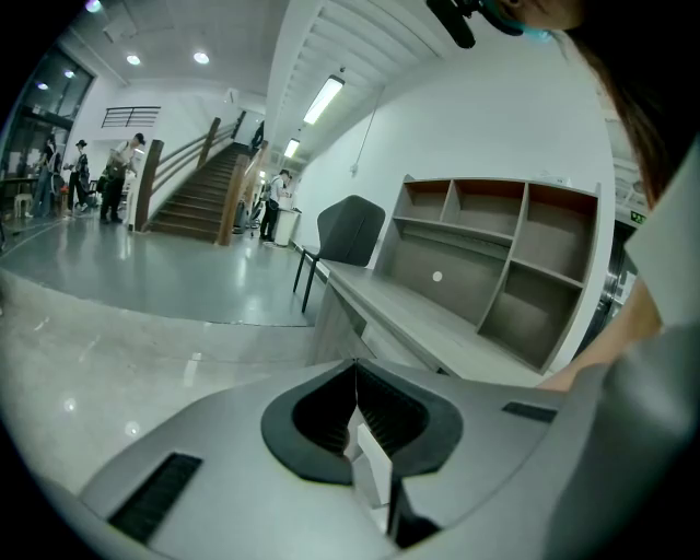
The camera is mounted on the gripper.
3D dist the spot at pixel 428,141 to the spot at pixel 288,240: 301.8 centimeters.
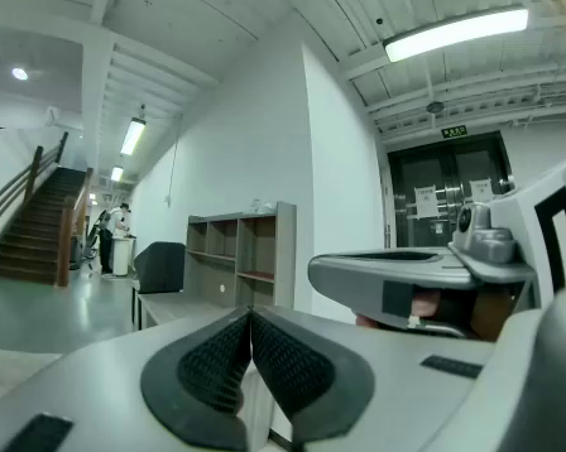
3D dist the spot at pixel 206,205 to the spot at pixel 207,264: 46.0 centimeters.
